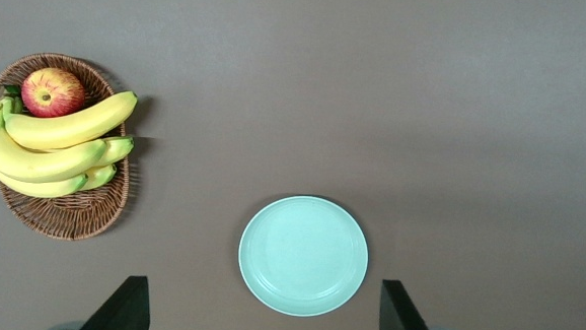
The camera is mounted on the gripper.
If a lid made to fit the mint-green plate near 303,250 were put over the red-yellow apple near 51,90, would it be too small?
no
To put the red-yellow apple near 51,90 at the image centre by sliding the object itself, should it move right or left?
right
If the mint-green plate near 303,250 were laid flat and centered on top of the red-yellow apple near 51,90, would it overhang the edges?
yes
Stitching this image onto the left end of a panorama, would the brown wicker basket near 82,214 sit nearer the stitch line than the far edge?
no
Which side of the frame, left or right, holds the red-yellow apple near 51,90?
left
